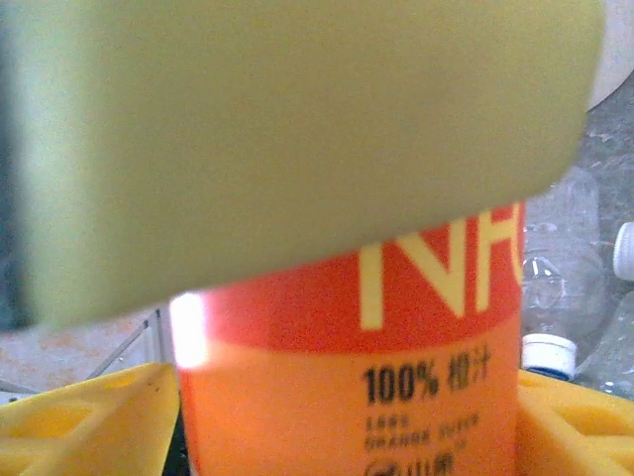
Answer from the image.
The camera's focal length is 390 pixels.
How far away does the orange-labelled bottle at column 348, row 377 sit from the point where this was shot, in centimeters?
5.5 cm.

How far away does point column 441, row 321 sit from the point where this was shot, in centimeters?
5.6 cm.

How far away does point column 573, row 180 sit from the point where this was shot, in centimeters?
29.3 cm.

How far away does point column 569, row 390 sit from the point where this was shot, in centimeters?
7.5 cm.

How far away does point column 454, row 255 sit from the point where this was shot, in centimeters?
5.6 cm.

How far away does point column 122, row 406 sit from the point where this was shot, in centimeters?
7.1 cm.

